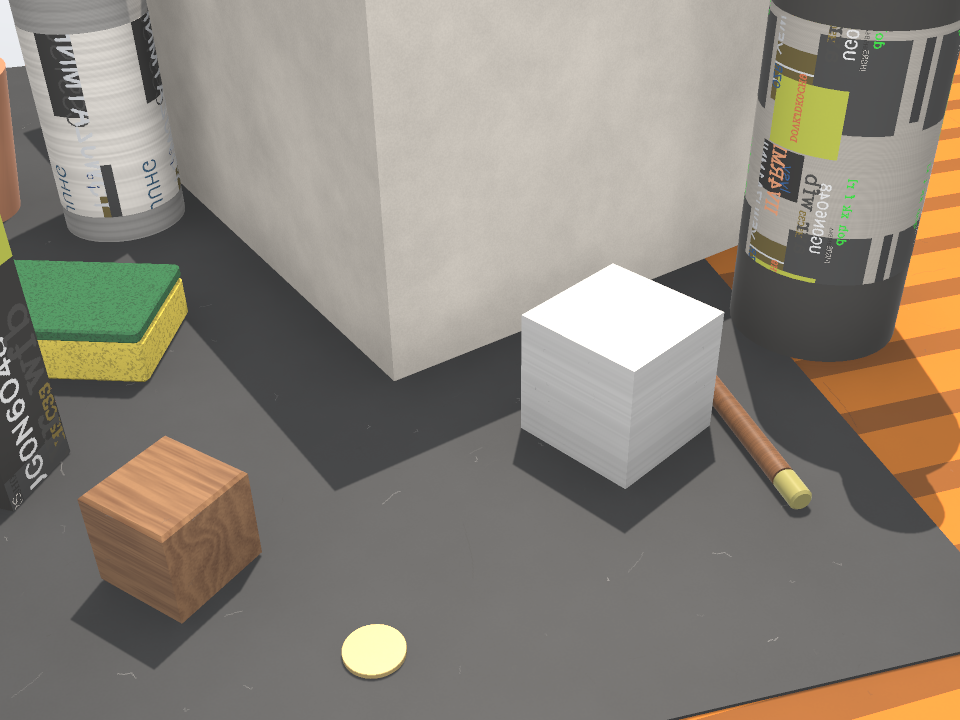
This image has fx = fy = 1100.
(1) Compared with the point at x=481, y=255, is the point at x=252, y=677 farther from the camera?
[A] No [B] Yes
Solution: A
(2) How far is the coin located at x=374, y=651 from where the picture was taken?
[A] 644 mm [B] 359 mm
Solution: B
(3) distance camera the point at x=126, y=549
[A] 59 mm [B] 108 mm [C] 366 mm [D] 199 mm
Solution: C
